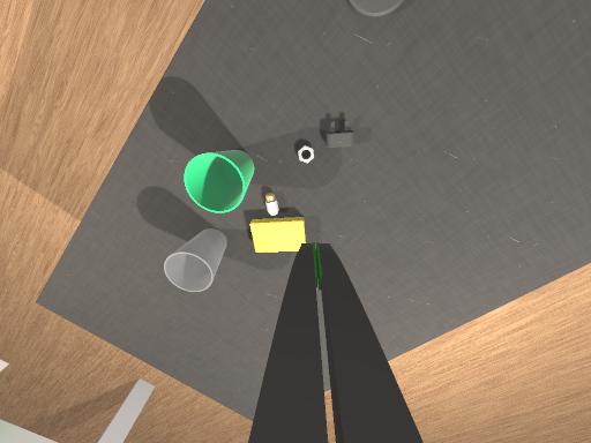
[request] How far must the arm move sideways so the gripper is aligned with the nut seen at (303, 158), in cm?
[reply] left: 0.8
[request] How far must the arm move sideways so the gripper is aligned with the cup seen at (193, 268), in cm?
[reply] left: 22.3
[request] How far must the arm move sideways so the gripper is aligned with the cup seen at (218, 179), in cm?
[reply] left: 15.6
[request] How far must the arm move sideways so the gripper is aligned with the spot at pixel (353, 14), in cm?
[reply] right: 5.9
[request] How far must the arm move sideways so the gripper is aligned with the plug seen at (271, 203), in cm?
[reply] left: 6.5
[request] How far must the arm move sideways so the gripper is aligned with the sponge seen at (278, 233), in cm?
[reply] left: 5.3
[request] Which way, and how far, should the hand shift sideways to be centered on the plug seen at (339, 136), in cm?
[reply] right: 5.0
